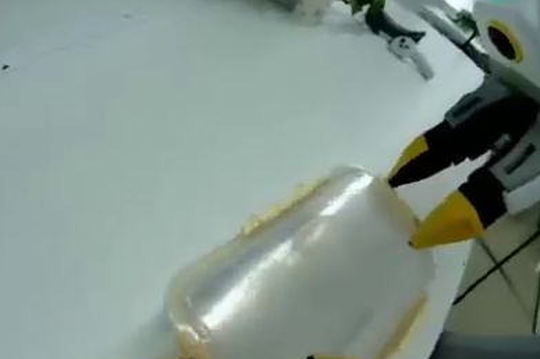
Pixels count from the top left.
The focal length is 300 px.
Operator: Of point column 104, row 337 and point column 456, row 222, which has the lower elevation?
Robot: Point column 104, row 337
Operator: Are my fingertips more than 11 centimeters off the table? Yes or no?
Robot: No
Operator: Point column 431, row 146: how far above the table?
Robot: ~11.8 centimeters
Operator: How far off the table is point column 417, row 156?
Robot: ~10.6 centimeters
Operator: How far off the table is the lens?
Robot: ~21.1 centimeters
